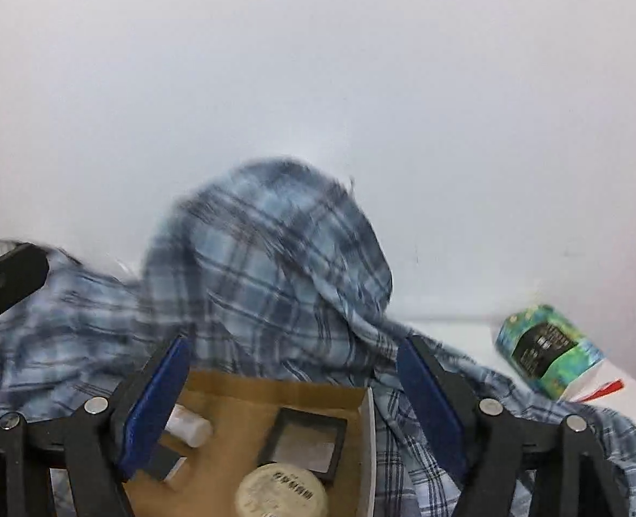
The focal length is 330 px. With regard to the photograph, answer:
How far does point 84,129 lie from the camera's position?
0.369 meters

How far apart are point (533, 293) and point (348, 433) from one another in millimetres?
348

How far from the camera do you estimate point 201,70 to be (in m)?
0.330

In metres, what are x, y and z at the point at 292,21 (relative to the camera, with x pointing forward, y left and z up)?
(0.298, 0.022, 0.260)

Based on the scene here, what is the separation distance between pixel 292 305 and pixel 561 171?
382 mm

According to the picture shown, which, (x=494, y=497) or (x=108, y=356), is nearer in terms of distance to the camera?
(x=494, y=497)

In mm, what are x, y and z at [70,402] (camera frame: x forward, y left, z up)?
(272, 275, -168)

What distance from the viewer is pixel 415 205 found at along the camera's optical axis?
0.391 metres

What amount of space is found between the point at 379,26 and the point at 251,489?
452 millimetres

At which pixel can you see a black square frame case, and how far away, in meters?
(304, 443), 0.278 meters

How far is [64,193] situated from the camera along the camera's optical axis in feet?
1.375

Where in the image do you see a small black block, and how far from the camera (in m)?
(166,465), 0.228 m

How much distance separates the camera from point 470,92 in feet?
1.040

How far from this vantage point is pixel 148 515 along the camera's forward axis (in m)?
0.203

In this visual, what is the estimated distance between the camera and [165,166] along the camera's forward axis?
1.283 ft

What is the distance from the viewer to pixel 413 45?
300 millimetres

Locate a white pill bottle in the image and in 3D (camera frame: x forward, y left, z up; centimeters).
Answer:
[190,424], at (27.1, 11.7, -15.9)

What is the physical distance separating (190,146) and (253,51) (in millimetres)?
143

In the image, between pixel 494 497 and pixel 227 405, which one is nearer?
pixel 494 497

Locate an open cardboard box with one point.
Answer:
(232, 389)

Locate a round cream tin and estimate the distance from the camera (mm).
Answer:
[282, 503], 195 mm

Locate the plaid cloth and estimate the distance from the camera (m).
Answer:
[269, 257], 0.272 m
